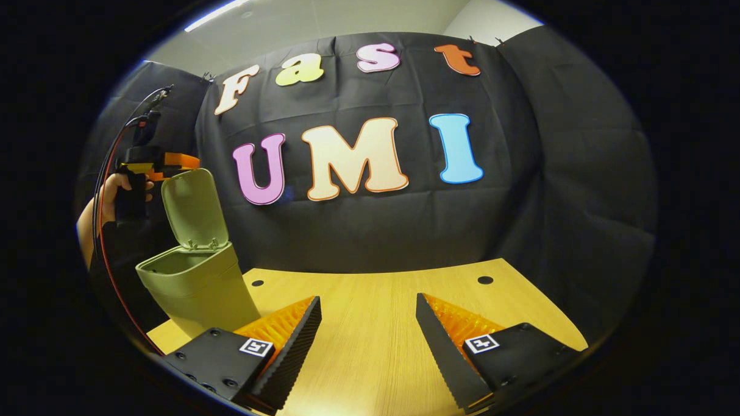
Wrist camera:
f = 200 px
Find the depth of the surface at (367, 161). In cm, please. around 70.4 centimeters
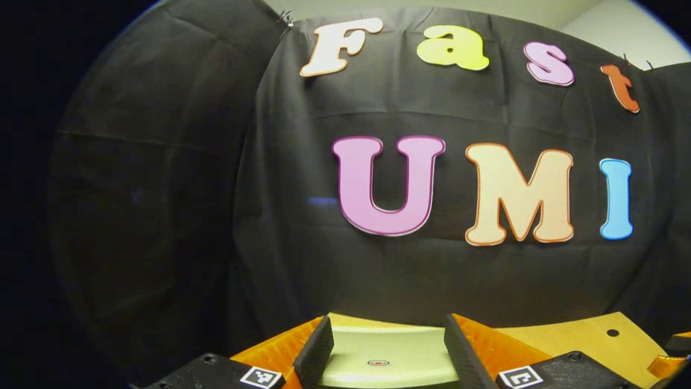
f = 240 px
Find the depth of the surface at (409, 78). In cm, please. around 61.0 centimeters
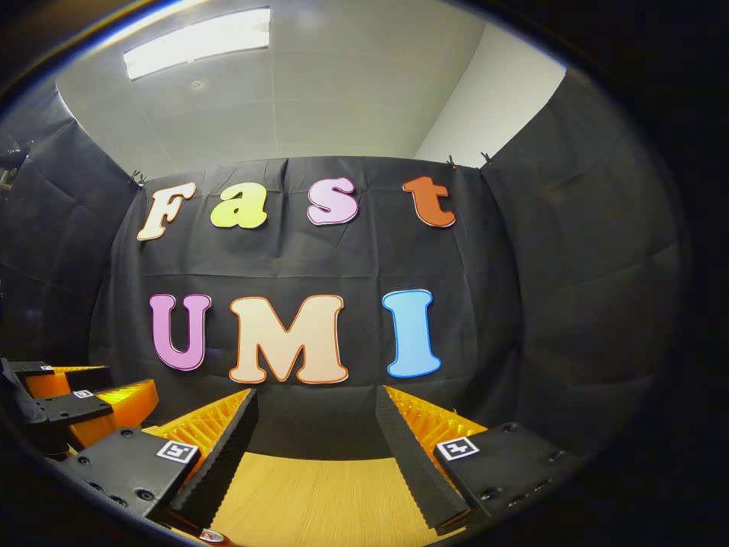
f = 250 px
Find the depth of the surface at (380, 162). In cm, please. around 106.6 centimeters
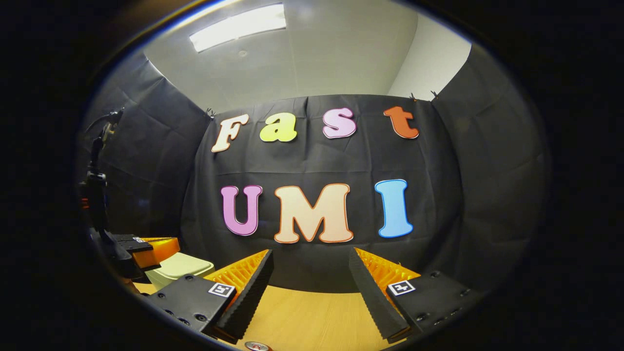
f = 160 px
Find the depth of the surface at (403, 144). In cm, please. around 75.8 centimeters
